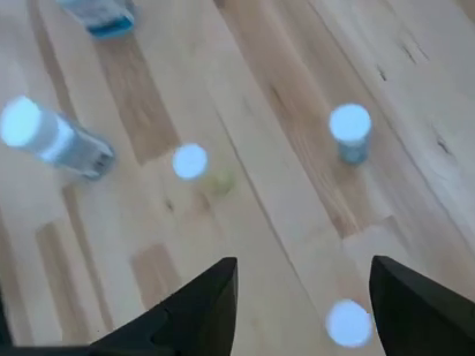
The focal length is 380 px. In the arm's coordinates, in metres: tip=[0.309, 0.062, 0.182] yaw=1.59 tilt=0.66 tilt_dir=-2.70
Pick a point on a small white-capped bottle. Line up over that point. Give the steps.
Small white-capped bottle: pixel (36, 130)
Going straight down, the gripper lands at: (360, 288)
Error right in the picture ~ -0.229 m
Error up in the picture ~ 0.118 m
Picture right, in the arm's axes = (cos(yaw), sin(yaw)) = (cos(1.59), sin(1.59)) = (-0.019, 1.000)
Picture up, in the arm's axes = (-sin(yaw), cos(yaw)) = (-1.000, -0.019)
Move = error right * picture right + error up * picture up = -0.229 * (-0.019, 1.000) + 0.118 * (-1.000, -0.019) = (-0.114, -0.231) m
Goal = tip + move = (0.309, 0.062) + (-0.114, -0.231) = (0.195, -0.169) m
Length of the move = sqrt((-0.114)**2 + (-0.231)**2) = 0.258 m
Lined up before the move (within 0.02 m)? 0.258 >= 0.02, so no
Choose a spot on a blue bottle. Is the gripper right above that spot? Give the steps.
Blue bottle: pixel (105, 16)
Going straight down, the gripper lands at: (360, 288)
Error right in the picture ~ -0.224 m
Error up in the picture ~ 0.260 m
Picture right, in the arm's axes = (cos(yaw), sin(yaw)) = (cos(1.59), sin(1.59)) = (-0.019, 1.000)
Picture up, in the arm's axes = (-sin(yaw), cos(yaw)) = (-1.000, -0.019)
Move = error right * picture right + error up * picture up = -0.224 * (-0.019, 1.000) + 0.260 * (-1.000, -0.019) = (-0.256, -0.229) m
Goal = tip + move = (0.309, 0.062) + (-0.256, -0.229) = (0.053, -0.167) m
Length of the move = sqrt((-0.256)**2 + (-0.229)**2) = 0.343 m
Lined up (within 0.02 m)? 0.343 >= 0.02, so no
